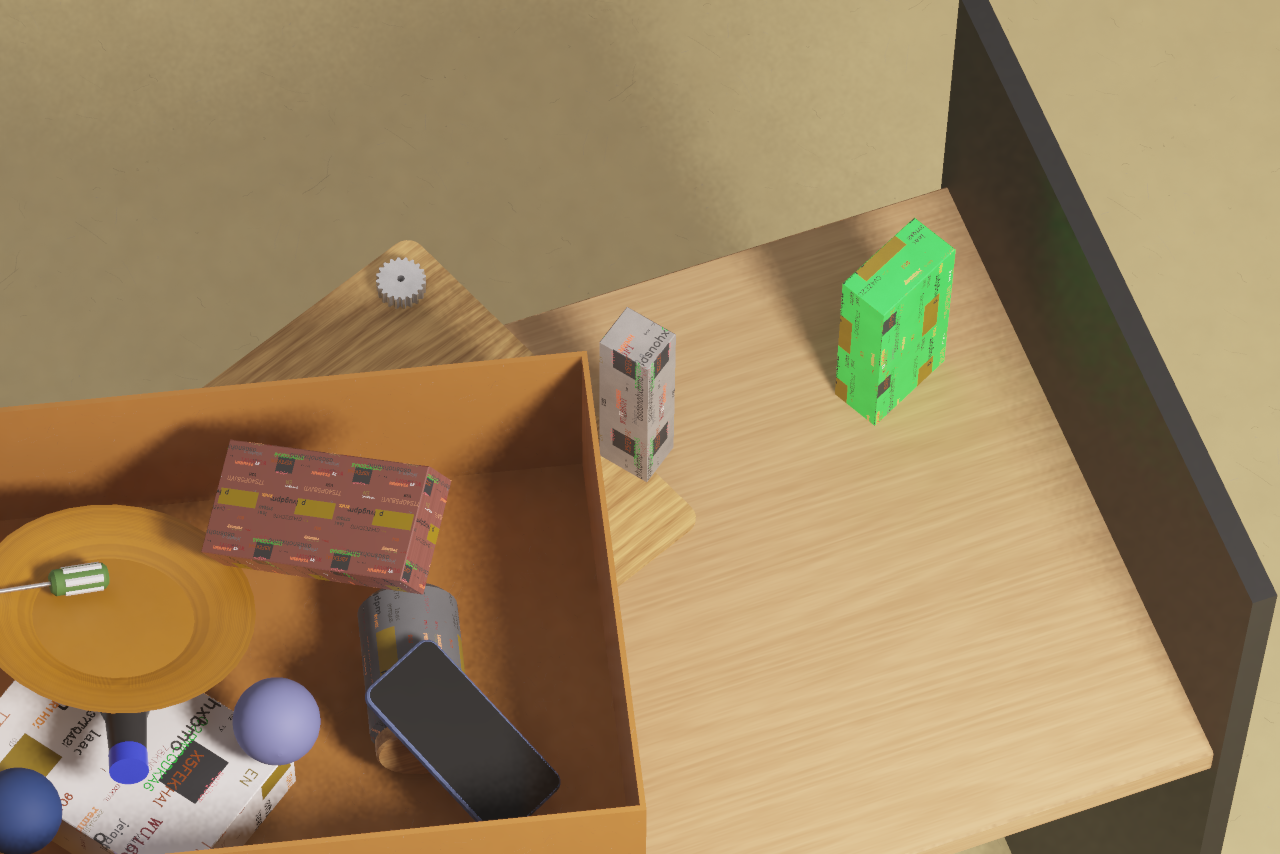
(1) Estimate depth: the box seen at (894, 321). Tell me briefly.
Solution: The camera is 4.36 meters from the box seen at (894, 321).
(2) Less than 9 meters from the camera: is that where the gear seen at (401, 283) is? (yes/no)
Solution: Yes.
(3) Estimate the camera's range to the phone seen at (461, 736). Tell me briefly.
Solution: 4.25 meters from the camera.
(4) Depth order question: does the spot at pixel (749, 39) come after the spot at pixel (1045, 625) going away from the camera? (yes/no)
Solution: Yes.
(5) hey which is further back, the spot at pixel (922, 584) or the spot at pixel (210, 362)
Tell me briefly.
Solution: Looks like the spot at pixel (210, 362).
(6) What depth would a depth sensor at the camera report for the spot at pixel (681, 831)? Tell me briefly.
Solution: About 4.30 meters.
